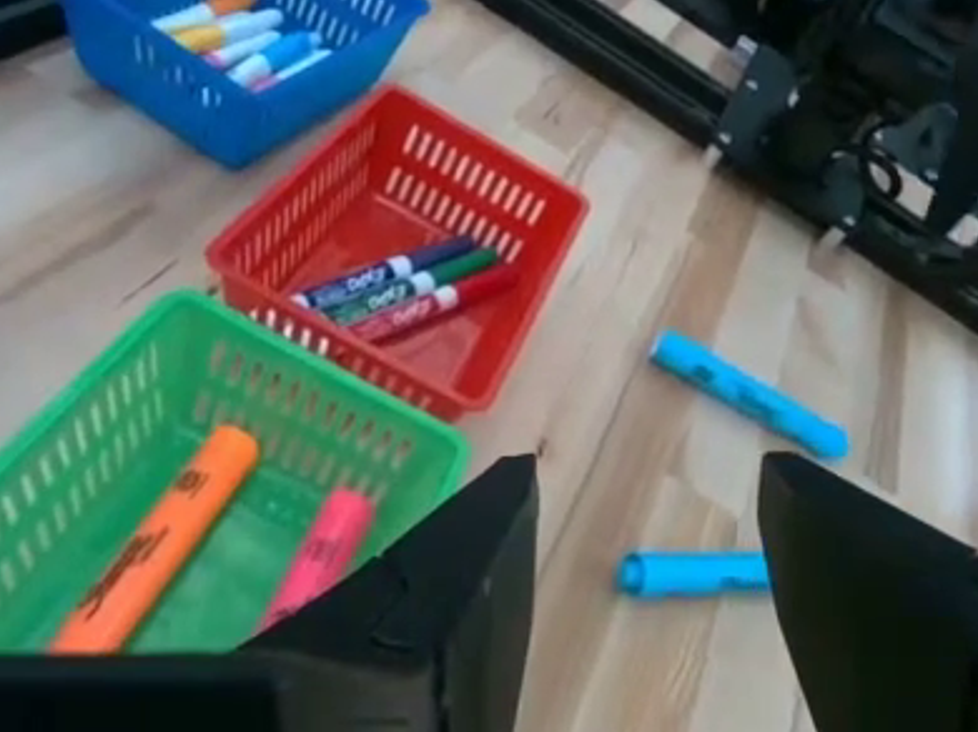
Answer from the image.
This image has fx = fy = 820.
sideways move to the orange marker located at (156, 540) ... 143 mm left
TCP to the orange marker located at (156, 540) along tool axis ... 120 mm
